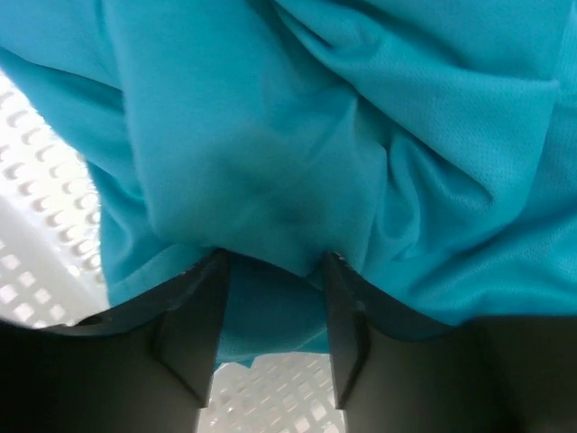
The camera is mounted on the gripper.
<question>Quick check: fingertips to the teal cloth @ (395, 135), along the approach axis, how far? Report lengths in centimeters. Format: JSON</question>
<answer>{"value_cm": 3.1}</answer>
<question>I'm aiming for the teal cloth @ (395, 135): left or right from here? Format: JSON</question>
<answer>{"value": "right"}</answer>
